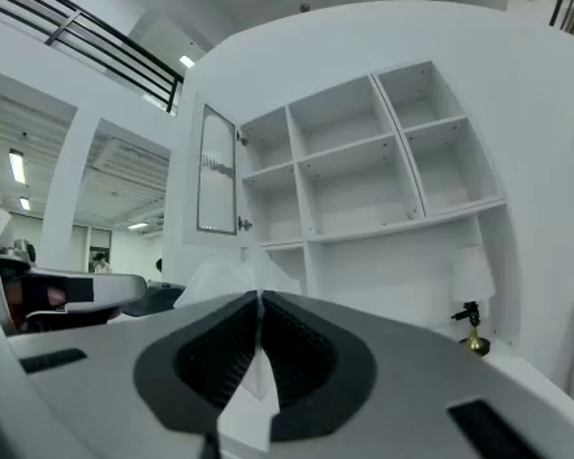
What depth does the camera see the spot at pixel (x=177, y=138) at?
1.77 metres
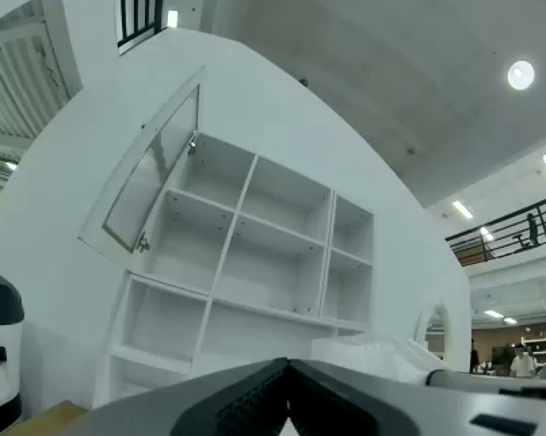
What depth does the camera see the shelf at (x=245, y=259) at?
0.97 metres
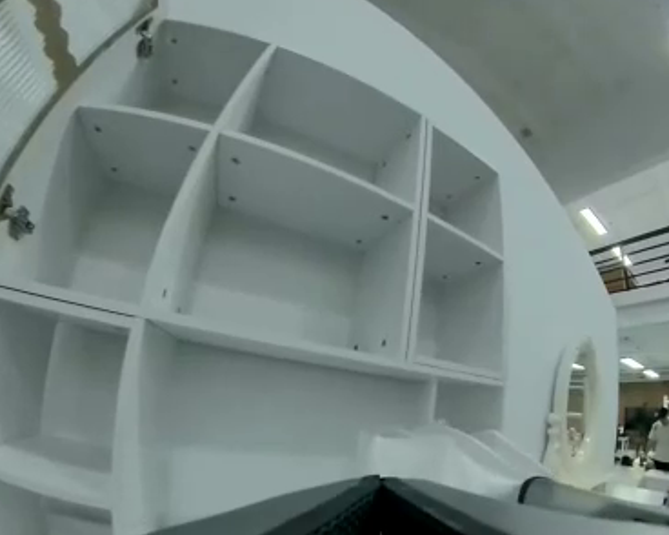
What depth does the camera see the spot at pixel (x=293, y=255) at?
0.70 metres
